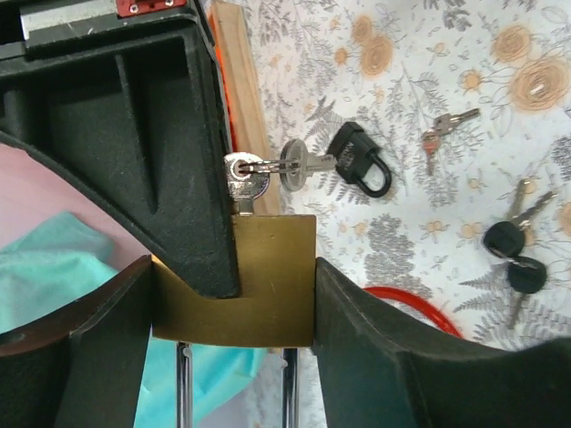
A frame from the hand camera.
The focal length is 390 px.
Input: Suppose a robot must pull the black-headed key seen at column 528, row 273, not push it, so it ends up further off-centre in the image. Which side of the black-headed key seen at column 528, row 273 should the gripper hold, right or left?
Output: Right.
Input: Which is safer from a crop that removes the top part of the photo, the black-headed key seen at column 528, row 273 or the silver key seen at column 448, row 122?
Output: The black-headed key.
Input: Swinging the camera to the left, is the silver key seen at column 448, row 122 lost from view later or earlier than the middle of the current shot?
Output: Earlier.
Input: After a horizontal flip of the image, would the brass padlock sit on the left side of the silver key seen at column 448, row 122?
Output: No.
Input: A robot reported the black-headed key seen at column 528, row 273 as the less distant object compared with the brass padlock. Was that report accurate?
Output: No.
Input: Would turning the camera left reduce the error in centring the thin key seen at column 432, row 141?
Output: No.
